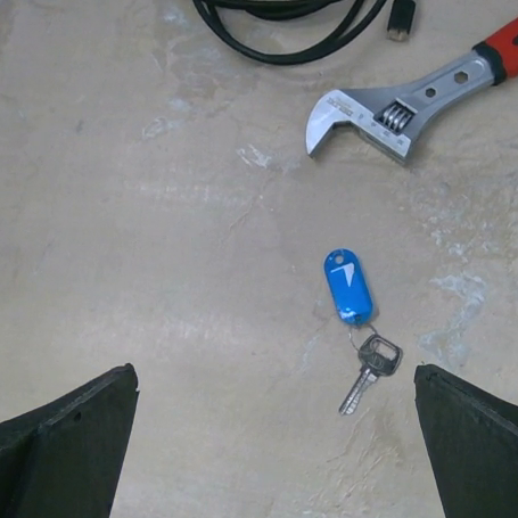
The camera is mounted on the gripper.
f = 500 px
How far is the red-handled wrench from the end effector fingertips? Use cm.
About 22.0 cm.
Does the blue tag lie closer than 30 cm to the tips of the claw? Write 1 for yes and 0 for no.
1
